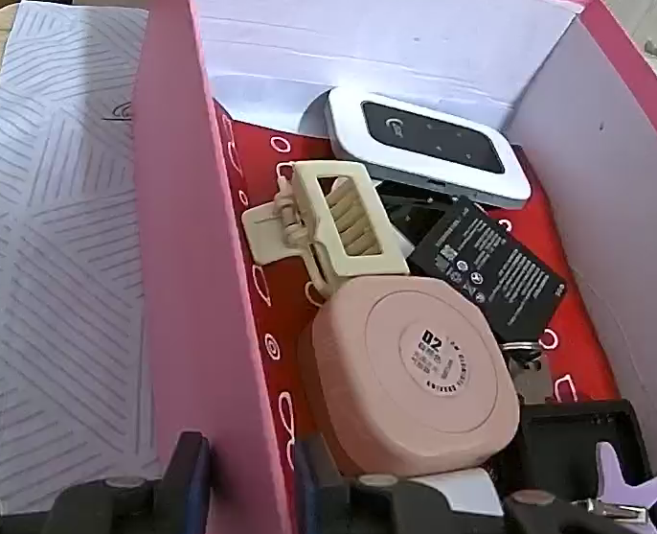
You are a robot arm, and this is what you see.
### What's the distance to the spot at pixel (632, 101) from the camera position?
Around 29.8 cm

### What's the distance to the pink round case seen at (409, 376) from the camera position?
Around 23.7 cm

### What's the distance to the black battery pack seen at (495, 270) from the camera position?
Around 29.5 cm

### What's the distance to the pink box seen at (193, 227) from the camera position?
Around 18.7 cm

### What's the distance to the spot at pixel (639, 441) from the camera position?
Around 26.7 cm

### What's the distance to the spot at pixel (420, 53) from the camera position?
Around 32.8 cm

